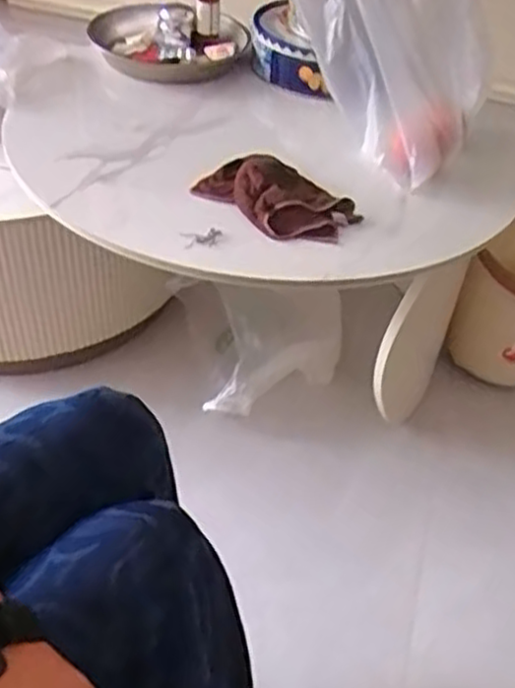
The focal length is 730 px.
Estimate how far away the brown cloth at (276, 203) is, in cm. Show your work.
Opposite edges: (213, 172), (337, 241)
Real size ~ 18.4 cm
Apparent size = sqrt((337 - 213)**2 + (241 - 172)**2) = 142 px
Depth = focal length * real size / apparent size = 730 * 18.4 / 142 = 94.6 cm
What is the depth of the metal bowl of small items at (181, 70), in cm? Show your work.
Opposite edges: (89, 39), (250, 39)
Real size ~ 27.6 cm
Apparent size = 250 - 89 = 161 px
Depth = focal length * real size / apparent size = 730 * 27.6 / 161 = 125.1 cm
